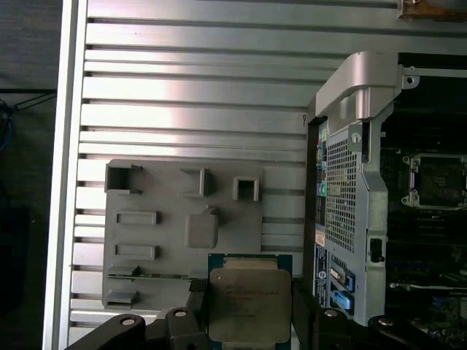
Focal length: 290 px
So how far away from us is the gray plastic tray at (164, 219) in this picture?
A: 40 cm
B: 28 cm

A: 40 cm

